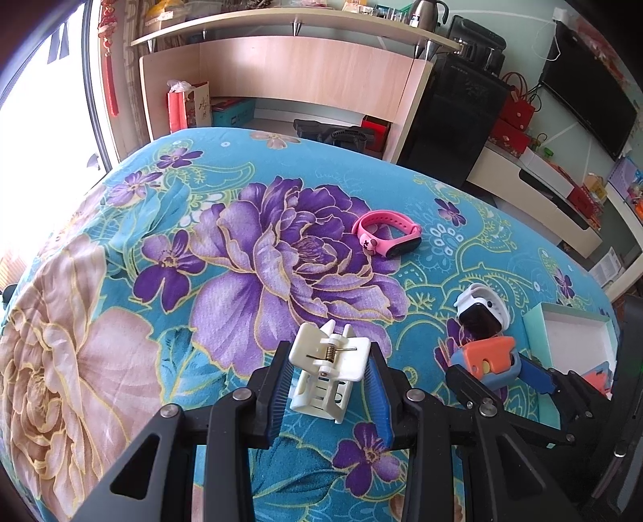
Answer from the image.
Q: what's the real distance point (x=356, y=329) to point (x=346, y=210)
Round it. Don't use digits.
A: thirteen centimetres
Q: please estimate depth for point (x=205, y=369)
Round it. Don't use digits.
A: fourteen centimetres
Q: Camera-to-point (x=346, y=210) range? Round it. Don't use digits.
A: twenty-four centimetres
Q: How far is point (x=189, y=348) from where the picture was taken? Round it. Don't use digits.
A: fourteen centimetres
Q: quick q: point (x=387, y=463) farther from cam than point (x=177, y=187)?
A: no
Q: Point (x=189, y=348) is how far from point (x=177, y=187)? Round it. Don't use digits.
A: nineteen centimetres
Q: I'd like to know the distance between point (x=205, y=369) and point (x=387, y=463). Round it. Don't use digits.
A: thirteen centimetres
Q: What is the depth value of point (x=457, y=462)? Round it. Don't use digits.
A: twelve centimetres
